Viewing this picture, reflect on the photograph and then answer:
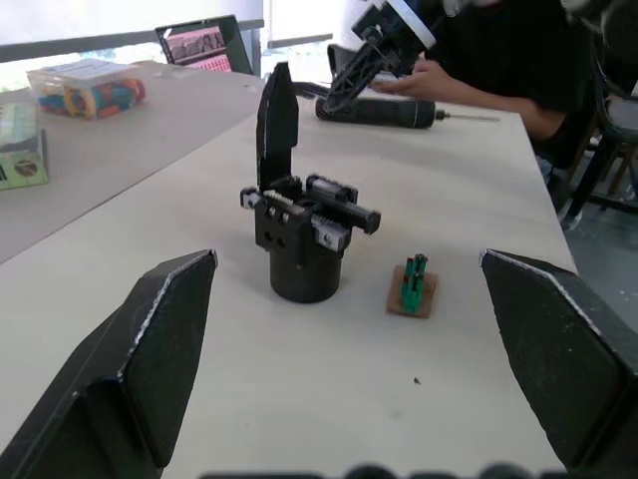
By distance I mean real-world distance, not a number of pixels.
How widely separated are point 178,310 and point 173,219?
0.928 feet

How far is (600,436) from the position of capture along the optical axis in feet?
0.204

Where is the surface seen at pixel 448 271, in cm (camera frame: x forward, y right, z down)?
(29.5, 9.9, 2.9)

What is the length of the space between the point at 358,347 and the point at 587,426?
170mm

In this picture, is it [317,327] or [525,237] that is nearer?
[317,327]

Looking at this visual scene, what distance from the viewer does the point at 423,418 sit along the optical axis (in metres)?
0.192

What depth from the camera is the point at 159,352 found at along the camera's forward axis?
2.71 inches

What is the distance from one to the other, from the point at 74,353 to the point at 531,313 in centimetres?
8.4

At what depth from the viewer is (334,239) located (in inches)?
8.67

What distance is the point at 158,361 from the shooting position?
0.068 metres

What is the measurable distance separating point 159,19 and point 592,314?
1177 mm

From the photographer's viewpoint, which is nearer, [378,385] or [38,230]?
[378,385]

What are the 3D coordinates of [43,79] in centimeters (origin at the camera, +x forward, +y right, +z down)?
(51.7, -35.8, -20.1)

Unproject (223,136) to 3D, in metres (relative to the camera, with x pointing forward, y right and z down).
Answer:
(0.516, -0.120, -0.126)

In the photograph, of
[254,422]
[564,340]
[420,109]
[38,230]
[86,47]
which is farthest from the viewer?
[86,47]

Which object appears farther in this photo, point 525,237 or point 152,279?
point 525,237

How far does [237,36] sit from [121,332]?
1.242 meters

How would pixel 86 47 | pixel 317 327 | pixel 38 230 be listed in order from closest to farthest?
pixel 317 327 < pixel 38 230 < pixel 86 47

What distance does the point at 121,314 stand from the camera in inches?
2.69

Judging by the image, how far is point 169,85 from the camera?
71.9 cm

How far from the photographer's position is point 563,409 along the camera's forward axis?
70 mm

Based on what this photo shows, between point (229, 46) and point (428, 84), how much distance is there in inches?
23.27

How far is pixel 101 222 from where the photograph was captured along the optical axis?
0.332 metres
